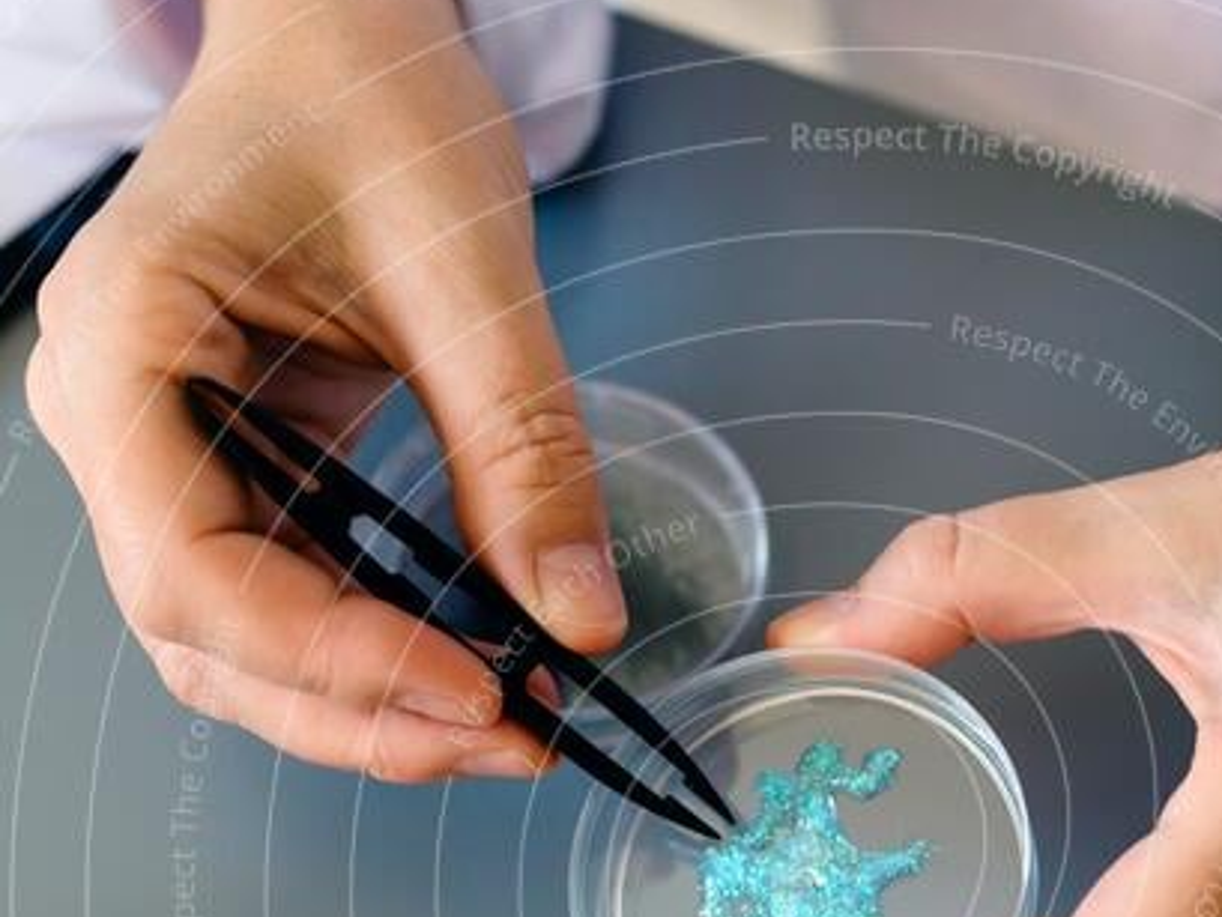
<question>For the log: distance between the blue glitter sample near (802, 873) and the black tweezers near (446, 595)?
A: 3.0 in
B: 6.5 in</question>
<answer>A</answer>
<question>From the camera, how far is the spot at (975, 682)?
A: 13.2 in
B: 41.6 in
C: 7.5 in
D: 23.5 in</question>
<answer>D</answer>
<question>How far away from the viewer does the black tweezers sit?
A: 22.7 in
B: 35.6 in</question>
<answer>A</answer>
<question>From the viewpoint of this shot, is the blue glitter sample under 50 in away?
A: No
B: Yes</question>
<answer>B</answer>
<question>I'd like to know the distance between the spot at (4, 37) and the spot at (491, 246).
A: 8.3 in
B: 16.1 in
C: 4.3 in
D: 2.2 in</question>
<answer>C</answer>
